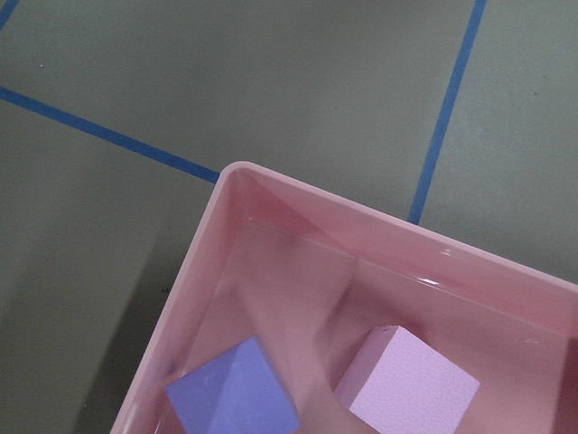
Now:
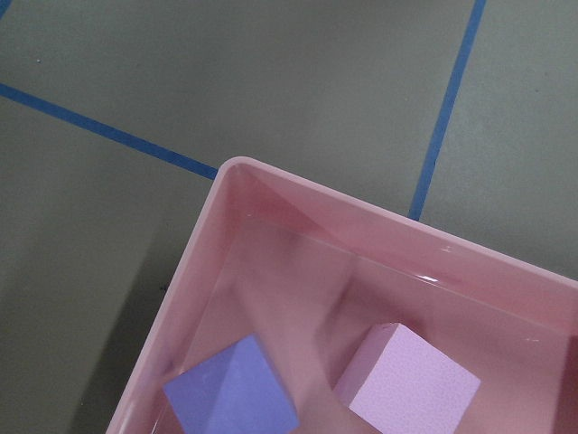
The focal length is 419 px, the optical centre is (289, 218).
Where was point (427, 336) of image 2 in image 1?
[427, 339]
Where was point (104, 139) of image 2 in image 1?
[106, 143]
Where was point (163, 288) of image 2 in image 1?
[166, 291]
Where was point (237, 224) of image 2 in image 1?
[238, 227]
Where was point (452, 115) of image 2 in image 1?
[451, 118]
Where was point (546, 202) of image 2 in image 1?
[545, 205]
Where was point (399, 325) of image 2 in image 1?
[399, 328]
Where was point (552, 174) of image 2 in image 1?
[551, 176]
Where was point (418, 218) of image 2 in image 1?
[418, 220]
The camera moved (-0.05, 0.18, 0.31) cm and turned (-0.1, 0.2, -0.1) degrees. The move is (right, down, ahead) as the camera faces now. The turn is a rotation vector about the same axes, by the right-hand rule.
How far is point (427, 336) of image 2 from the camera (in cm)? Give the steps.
Match in image 1: (427, 339)
Lens distortion: small
Corrected for the turn = (427, 339) rotated by (0.1, -0.2, 0.1) degrees = (425, 338)
Parallax in x = 425 - 427 = -2 px, too small to triangulate
Estimated depth: about 32.6 cm
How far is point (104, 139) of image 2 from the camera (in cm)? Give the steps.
Match in image 1: (106, 143)
Lens distortion: small
Corrected for the turn = (106, 143) rotated by (0.1, -0.2, 0.1) degrees = (104, 142)
Parallax in y = 142 - 139 = 3 px, too small to triangulate
Estimated depth: about 34.9 cm
